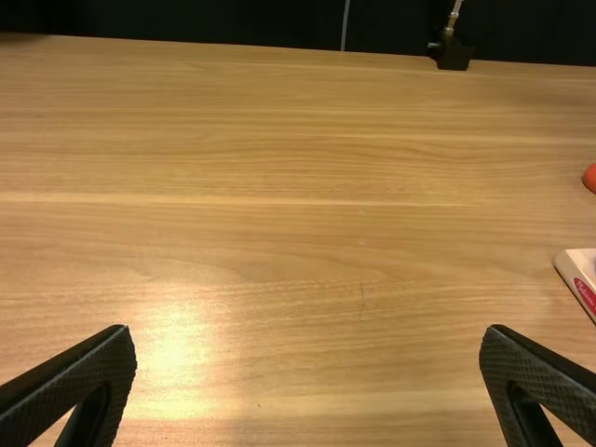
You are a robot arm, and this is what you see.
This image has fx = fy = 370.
From the camera's viewpoint, the farther of the surface at (x=352, y=56) and the surface at (x=144, y=237) is the surface at (x=352, y=56).
Seen from the camera, the surface at (x=328, y=209) lies at a depth of 307 mm.
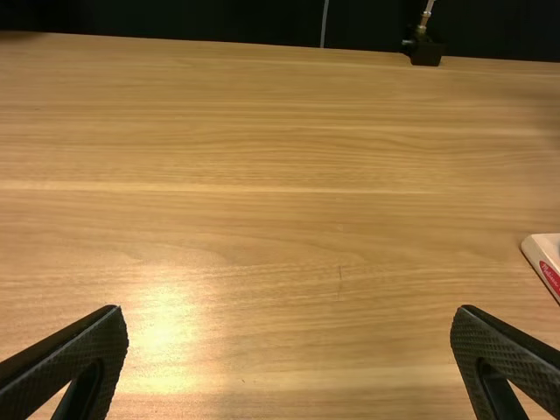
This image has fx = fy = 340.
From the camera's viewpoint, the farther of the surface at (x=246, y=346) and the surface at (x=489, y=37) is the surface at (x=489, y=37).
Seen from the camera, the surface at (x=192, y=384) lies at a depth of 189 mm.
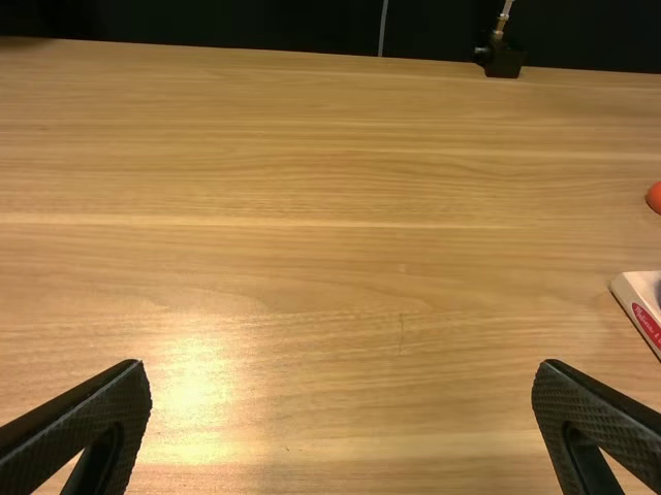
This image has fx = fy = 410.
From the camera's viewpoint, the farther of the surface at (x=444, y=205) and the surface at (x=471, y=147) is the surface at (x=471, y=147).
Seen from the camera, the surface at (x=344, y=354) lies at a depth of 232 mm.
